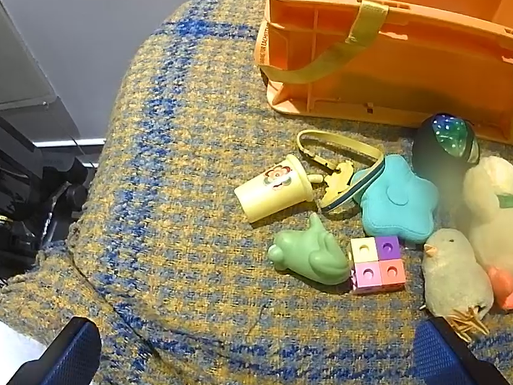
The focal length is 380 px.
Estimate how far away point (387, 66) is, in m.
0.263
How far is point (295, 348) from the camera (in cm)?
25.0
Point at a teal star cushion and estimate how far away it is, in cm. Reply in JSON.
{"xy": [398, 198], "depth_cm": 26.4}
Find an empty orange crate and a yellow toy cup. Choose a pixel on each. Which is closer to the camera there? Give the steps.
Empty orange crate: at (416, 41), depth ≈ 22.4 cm
Yellow toy cup: at (271, 189), depth ≈ 27.1 cm
Depths: 22.4 < 27.1
Answer: empty orange crate
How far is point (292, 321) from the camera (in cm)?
25.9
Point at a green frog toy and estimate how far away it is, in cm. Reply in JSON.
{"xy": [311, 254], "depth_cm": 25.0}
